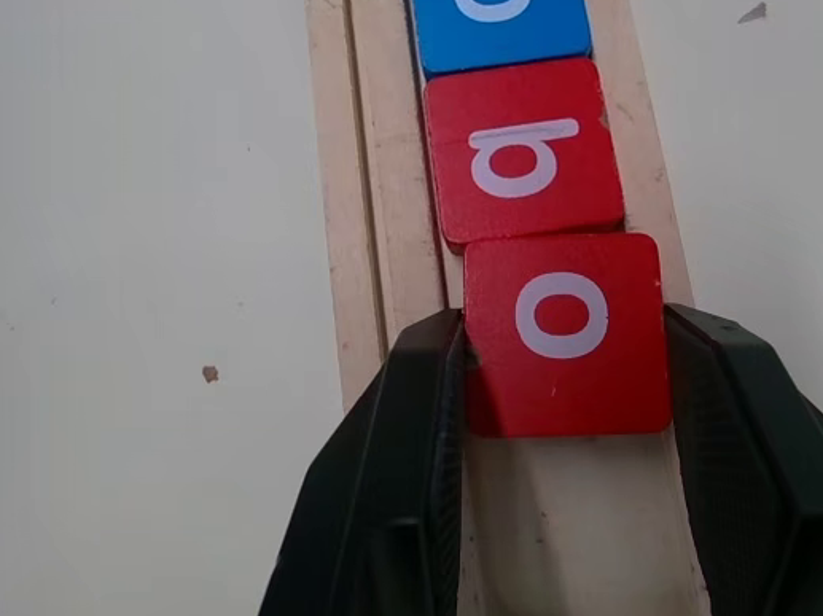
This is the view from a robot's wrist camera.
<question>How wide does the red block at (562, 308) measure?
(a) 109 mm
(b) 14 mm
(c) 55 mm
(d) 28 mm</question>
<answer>(d) 28 mm</answer>
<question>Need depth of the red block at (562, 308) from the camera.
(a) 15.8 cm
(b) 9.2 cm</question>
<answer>(b) 9.2 cm</answer>
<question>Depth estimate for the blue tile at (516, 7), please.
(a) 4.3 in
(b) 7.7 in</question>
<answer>(a) 4.3 in</answer>
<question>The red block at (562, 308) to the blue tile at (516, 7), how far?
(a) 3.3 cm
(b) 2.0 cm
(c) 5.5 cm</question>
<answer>(c) 5.5 cm</answer>
